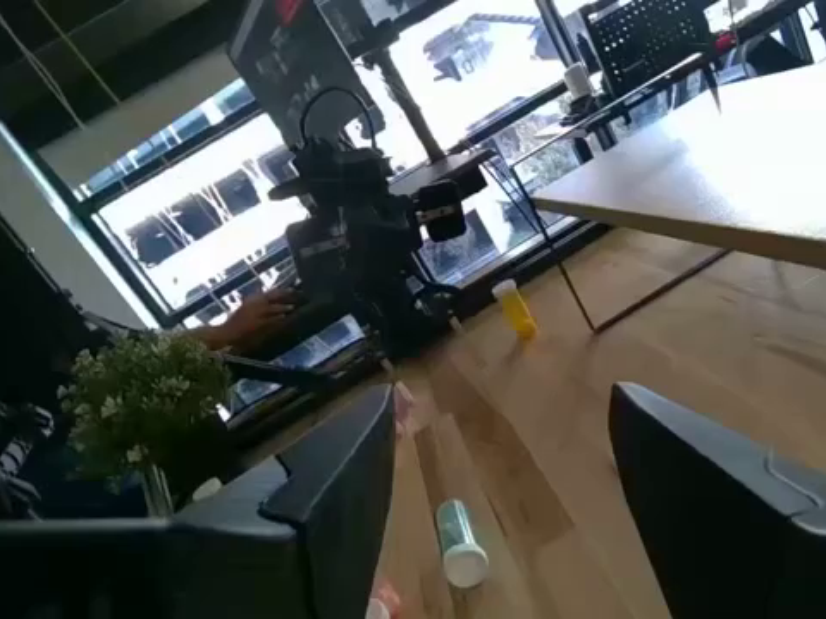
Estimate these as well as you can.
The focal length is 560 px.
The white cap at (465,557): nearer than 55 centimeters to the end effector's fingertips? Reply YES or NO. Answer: YES.
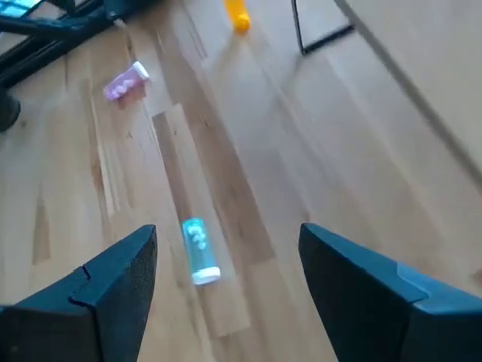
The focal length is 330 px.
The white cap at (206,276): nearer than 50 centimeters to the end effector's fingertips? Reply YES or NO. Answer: YES.
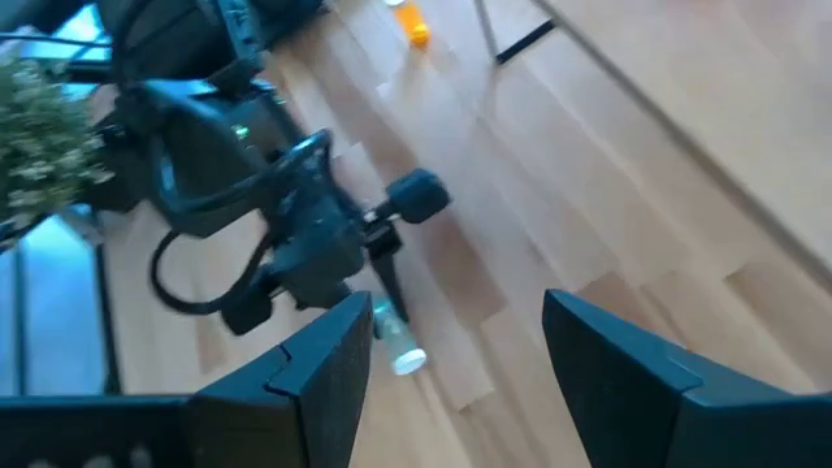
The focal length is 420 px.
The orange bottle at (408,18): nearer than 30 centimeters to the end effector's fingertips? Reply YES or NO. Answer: NO.
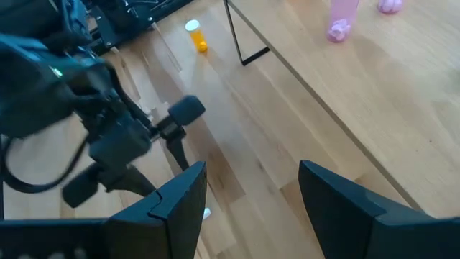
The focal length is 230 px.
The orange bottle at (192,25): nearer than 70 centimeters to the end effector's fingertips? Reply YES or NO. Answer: YES.
